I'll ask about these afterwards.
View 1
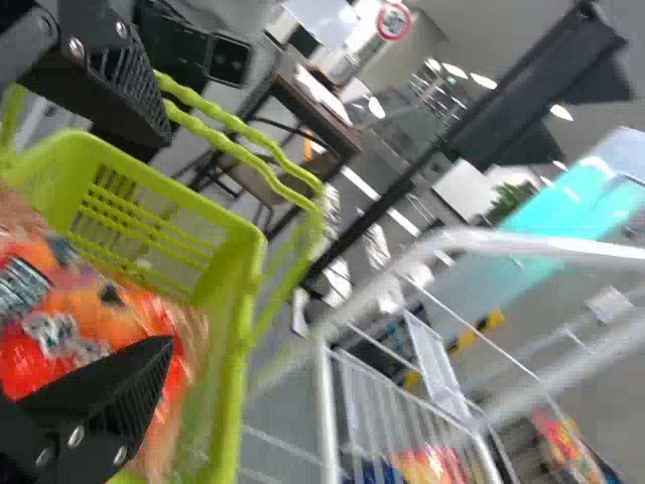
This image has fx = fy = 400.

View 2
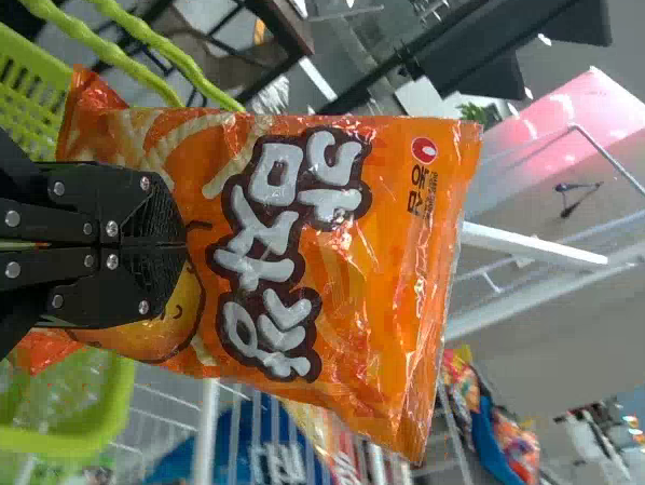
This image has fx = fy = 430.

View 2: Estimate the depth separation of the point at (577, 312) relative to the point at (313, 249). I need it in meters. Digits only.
1.31

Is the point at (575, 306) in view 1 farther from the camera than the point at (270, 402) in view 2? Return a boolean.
True

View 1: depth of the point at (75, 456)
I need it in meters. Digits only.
0.10

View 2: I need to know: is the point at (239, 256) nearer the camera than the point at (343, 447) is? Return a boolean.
True

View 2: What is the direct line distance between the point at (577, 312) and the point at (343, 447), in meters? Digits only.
1.33

